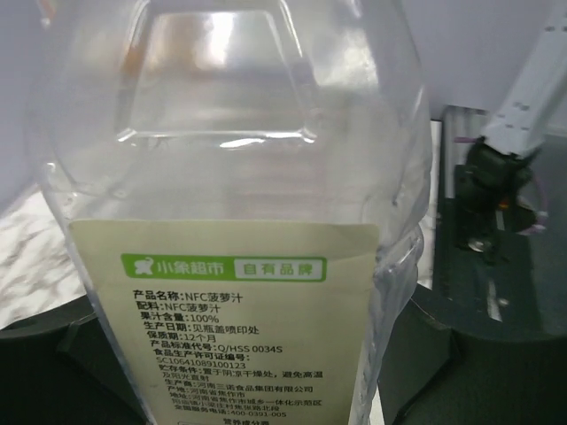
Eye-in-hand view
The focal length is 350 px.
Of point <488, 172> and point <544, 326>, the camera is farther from point <488, 172>.
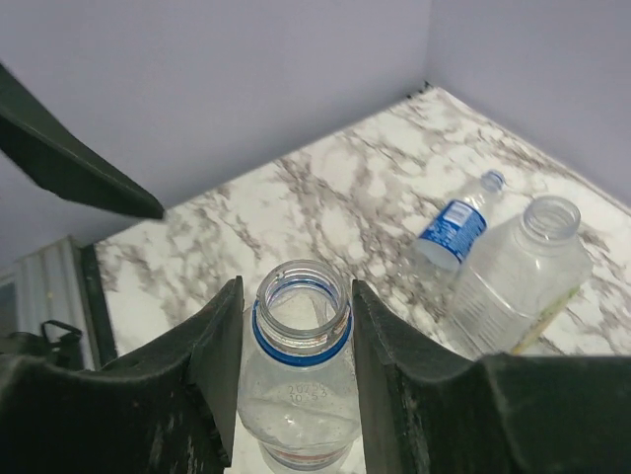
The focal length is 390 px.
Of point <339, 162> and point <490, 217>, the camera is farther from point <339, 162>.
